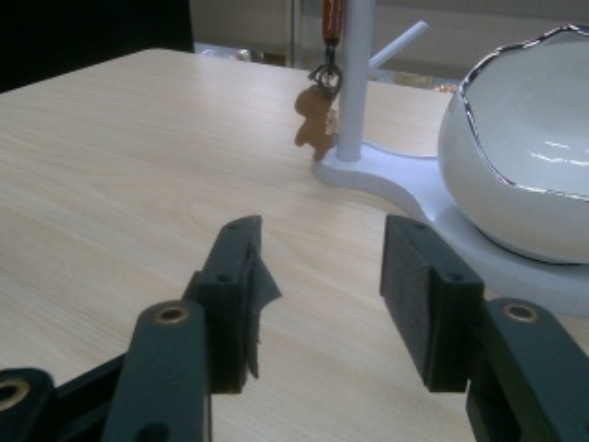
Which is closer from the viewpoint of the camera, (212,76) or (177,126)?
(177,126)

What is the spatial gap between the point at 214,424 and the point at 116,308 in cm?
9.0

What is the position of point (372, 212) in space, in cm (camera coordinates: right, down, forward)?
(5.6, -0.6, 29.0)

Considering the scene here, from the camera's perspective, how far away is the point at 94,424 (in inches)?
2.37

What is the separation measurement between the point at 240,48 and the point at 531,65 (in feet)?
6.52

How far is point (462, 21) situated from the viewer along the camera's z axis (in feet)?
4.90

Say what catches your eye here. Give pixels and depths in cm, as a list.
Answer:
- post (354, 74): 28.6 cm
- charm (315, 118): 30.3 cm

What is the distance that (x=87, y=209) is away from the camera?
11.54 inches

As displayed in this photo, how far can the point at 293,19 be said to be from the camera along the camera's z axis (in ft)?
5.92

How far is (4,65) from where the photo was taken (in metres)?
0.82

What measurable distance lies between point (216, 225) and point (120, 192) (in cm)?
9.3

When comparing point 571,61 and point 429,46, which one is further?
point 429,46

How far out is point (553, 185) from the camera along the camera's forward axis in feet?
0.81

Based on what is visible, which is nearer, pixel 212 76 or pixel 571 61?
pixel 571 61

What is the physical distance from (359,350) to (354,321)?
0.02 meters

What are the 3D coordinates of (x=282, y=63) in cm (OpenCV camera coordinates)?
(-5.9, -77.1, 195.5)

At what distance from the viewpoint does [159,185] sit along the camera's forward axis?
0.32 metres

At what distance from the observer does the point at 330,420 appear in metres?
0.17
